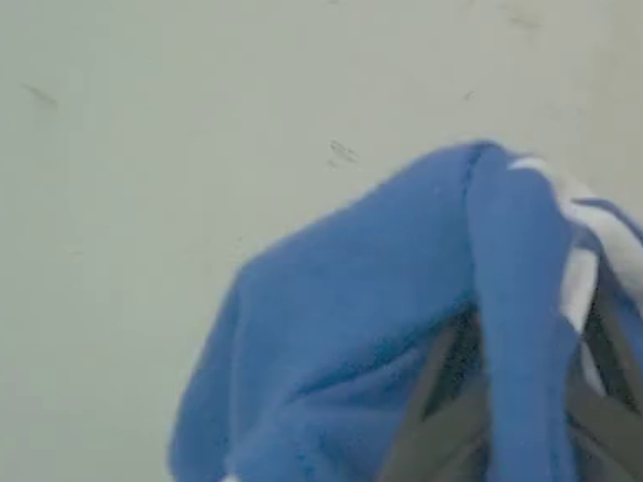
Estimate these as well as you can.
camera to the spot at pixel column 343, row 55 distance pls Approximately 36.4 cm.
How much is the distance from the spot at pixel column 111, row 40 to the spot at pixel column 343, row 55? Estimated: 9.0 cm.
How far is the spot at pixel column 627, row 43 from me, looking through this camera? It's roughly 38.8 cm from the lens.
So how far away from us is the spot at pixel column 383, row 12 in this picture? I'd say 36.0 cm.
Is the spot at pixel column 140, row 323 in excess of 20 cm from the lens? Write 1 for yes and 0 for no. 1
